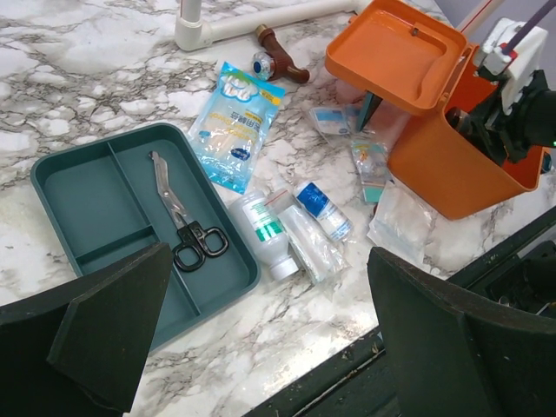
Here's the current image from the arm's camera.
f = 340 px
1. Is the white bottle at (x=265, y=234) sitting left or right of the teal tray at (x=95, y=187) in the photo?
right
2. Relative to the blue pouch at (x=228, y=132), is the teal tray at (x=95, y=187) on the left or the right in the image?
left
3. In the picture, does the path from the white bottle to the blue pouch go down or up?
up
